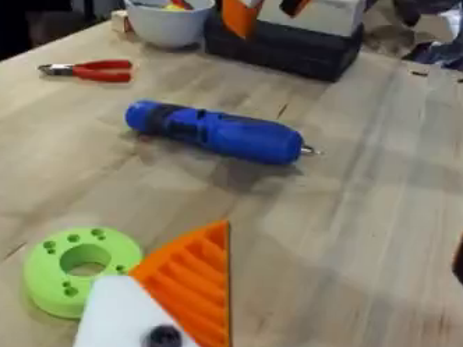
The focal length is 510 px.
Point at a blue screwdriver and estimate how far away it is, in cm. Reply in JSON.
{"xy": [248, 138], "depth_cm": 54.3}
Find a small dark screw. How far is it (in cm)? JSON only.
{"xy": [162, 344], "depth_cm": 12.9}
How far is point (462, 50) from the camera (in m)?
1.072
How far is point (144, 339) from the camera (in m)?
0.131
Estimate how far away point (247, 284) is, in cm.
40.9
